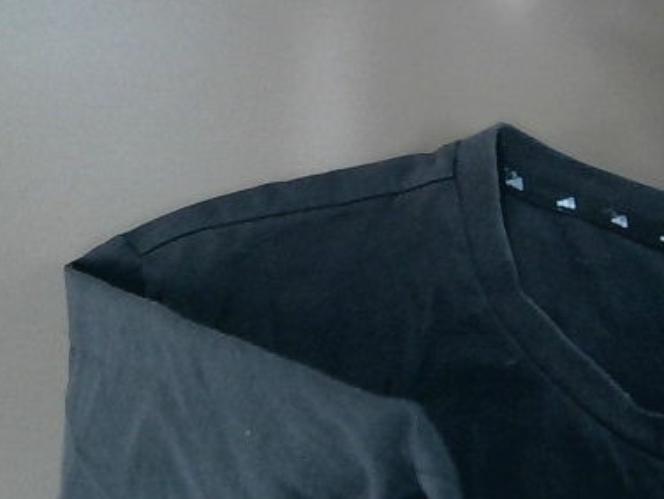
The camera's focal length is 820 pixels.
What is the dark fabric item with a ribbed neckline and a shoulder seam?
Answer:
It is a dark shirt, probably a T-shirt.
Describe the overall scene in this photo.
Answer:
A dark short-sleeved garment, which looks like a T-shirt, lies on a plain, pale greyish-beige surface. Its shoulder and part of its neckline are in view, and the sleeve is folded over the front. Small light-coloured marks run along the tape inside the neck.
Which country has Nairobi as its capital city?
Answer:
Kenya
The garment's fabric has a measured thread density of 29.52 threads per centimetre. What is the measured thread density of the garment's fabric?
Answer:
29.52 threads per centimetre
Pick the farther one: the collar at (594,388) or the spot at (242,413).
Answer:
The collar at (594,388)
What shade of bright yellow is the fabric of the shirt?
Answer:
The shirt isn't yellow; it is a dark grey or blackish colour.
